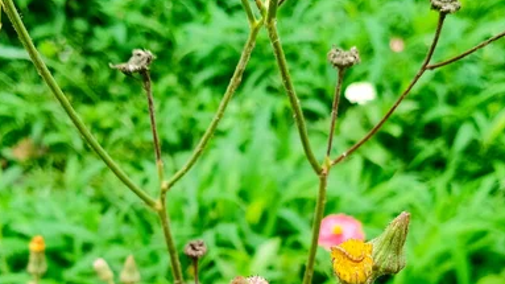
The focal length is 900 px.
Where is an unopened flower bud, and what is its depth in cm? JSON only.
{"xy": [392, 246], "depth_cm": 24.0}
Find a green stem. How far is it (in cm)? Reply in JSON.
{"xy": [222, 106], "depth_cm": 24.6}
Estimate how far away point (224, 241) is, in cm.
60.2
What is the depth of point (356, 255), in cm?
23.6
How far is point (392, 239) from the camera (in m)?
0.239
